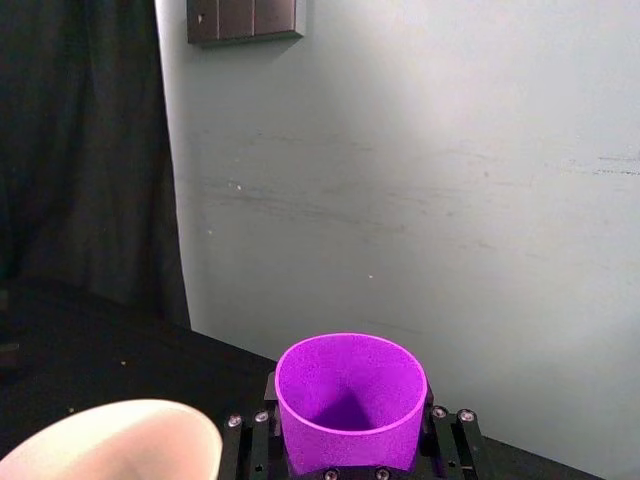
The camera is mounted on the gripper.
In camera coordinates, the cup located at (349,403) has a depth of 6 inches.
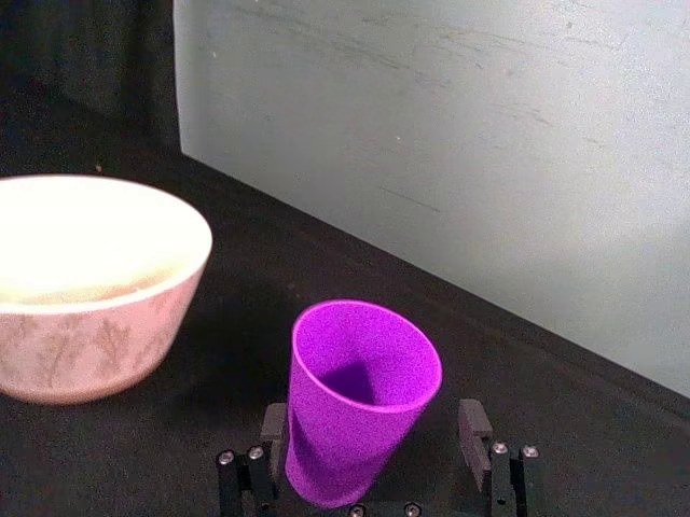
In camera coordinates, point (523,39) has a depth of 22 inches.
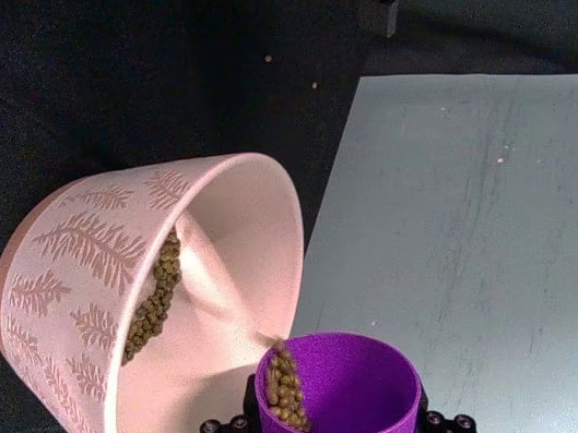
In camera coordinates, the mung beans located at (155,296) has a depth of 9 inches.
